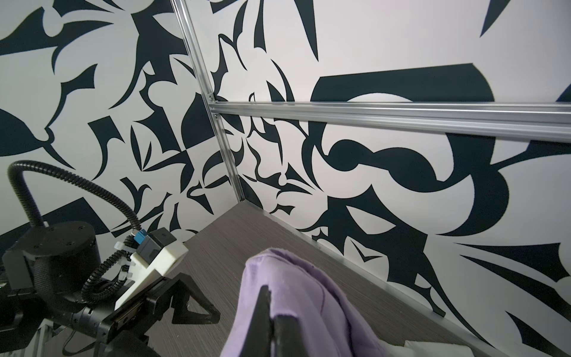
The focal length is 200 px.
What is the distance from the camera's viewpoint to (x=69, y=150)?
0.55 meters

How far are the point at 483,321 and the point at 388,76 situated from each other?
0.46 metres

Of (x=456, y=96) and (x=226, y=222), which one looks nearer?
(x=456, y=96)

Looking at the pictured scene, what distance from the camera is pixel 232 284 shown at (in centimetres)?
58.8

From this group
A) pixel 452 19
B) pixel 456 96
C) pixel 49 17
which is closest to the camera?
pixel 452 19

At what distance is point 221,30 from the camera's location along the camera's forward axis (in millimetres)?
550

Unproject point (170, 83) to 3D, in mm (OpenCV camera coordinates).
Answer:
(-341, -304, 666)

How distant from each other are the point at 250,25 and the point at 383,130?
1.234ft

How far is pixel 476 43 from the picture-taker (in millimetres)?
241

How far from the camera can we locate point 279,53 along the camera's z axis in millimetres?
449

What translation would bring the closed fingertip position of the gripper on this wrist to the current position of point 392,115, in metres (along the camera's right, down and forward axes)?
(0.192, -0.148, 0.223)

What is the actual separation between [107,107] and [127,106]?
0.156 feet

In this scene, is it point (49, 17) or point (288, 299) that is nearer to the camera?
point (288, 299)

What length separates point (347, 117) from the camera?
36.7 cm

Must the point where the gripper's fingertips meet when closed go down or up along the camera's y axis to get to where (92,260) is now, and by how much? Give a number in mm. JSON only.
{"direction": "down", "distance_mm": 45}

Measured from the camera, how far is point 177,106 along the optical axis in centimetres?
70.0

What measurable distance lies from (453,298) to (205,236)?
0.73 m

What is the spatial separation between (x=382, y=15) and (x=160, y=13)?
2.095 ft

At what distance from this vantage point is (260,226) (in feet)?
2.50

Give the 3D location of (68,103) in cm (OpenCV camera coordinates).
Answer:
(-53.8, -19.1, 52.5)

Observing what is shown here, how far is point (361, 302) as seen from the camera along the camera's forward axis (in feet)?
1.57

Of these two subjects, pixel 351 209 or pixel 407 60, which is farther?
pixel 351 209

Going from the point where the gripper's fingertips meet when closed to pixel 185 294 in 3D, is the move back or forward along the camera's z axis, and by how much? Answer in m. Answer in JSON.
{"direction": "forward", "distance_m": 0.214}

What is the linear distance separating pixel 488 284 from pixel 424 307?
0.16 m

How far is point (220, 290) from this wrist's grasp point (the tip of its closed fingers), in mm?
566

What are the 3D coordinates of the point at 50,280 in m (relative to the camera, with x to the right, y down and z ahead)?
(-0.243, 0.102, 0.217)

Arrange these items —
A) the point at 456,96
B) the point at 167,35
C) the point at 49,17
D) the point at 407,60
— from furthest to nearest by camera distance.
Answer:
the point at 167,35
the point at 49,17
the point at 407,60
the point at 456,96
